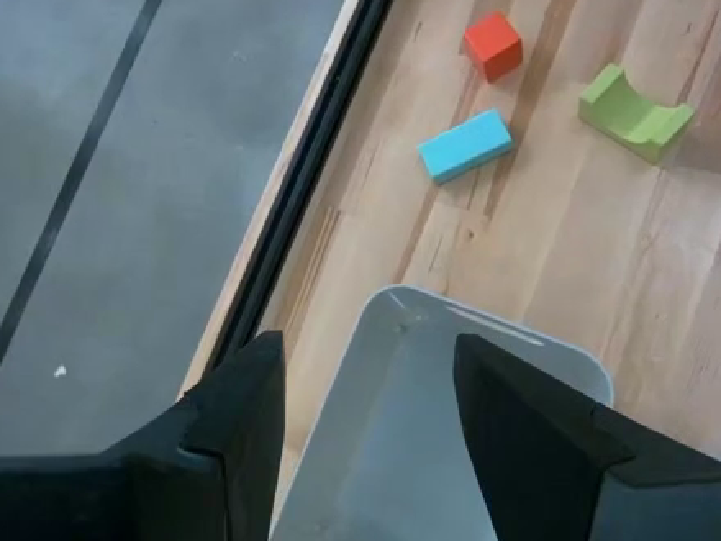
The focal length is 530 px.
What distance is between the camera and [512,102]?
0.393 meters

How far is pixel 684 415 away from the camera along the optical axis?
320 millimetres

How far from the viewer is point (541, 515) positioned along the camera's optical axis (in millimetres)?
73

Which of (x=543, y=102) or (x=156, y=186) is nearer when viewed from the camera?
(x=543, y=102)

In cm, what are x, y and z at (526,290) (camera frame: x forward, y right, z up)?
(36.2, 11.1, -1.4)

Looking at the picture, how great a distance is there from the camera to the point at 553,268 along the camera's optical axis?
36.0cm

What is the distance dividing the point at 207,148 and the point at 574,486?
1630mm

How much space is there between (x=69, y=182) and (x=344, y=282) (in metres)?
1.678

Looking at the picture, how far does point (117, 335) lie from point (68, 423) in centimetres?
30.2

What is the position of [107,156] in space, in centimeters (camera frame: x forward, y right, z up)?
(170.6, -83.6, 37.5)

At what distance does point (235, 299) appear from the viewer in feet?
1.367

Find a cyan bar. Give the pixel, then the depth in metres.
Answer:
(467, 143), 0.381 metres

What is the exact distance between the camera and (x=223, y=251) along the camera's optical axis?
1473 mm

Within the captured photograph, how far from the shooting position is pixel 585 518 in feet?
0.207

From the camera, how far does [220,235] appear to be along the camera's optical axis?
148.9 cm

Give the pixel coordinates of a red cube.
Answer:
(494, 43)

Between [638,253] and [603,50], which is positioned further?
[603,50]

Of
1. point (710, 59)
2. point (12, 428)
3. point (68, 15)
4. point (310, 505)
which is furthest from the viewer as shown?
point (68, 15)

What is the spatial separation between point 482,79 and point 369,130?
0.093 m
